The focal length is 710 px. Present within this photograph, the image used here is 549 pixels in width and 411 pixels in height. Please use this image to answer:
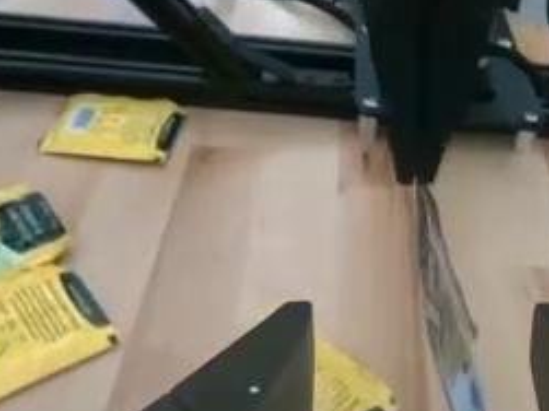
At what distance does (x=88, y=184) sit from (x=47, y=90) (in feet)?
0.349

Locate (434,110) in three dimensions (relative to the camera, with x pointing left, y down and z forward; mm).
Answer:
(-36, -21, 156)

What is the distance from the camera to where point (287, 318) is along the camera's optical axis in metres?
0.098

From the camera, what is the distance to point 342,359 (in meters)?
0.321

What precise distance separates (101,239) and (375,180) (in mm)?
162

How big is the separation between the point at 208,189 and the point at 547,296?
201 millimetres

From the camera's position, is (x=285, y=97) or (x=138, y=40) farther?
(x=138, y=40)

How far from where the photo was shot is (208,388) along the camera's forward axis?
76mm

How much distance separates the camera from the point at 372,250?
1.262 ft

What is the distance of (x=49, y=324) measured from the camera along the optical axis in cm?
33.5

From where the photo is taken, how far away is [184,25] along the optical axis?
1.487 ft

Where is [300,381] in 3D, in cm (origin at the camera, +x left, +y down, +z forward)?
(-0.4, 2.2, 8.8)

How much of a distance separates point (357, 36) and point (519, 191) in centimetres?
18.0

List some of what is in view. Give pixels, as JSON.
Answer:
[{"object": "hanging sachet", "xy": [456, 350]}]

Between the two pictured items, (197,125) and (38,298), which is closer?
(38,298)

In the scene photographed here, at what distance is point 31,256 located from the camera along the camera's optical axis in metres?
0.369

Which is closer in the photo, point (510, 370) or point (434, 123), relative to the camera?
point (434, 123)

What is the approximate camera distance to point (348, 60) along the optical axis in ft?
1.671
